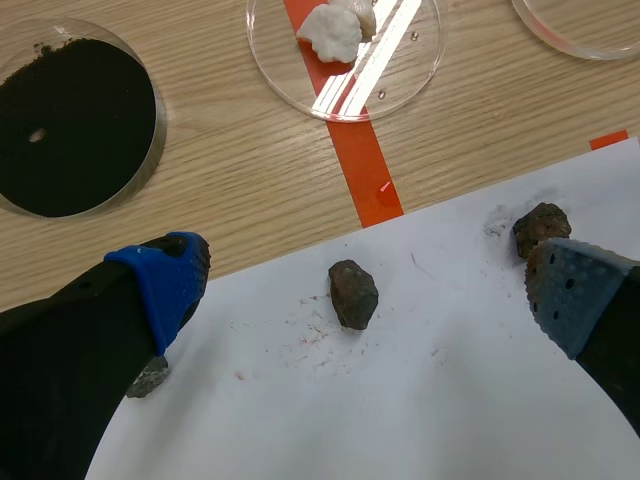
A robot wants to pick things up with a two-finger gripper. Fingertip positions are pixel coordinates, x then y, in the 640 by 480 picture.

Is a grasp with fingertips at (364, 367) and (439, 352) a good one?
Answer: No

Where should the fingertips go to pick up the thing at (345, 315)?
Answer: [[307, 303], [398, 285]]

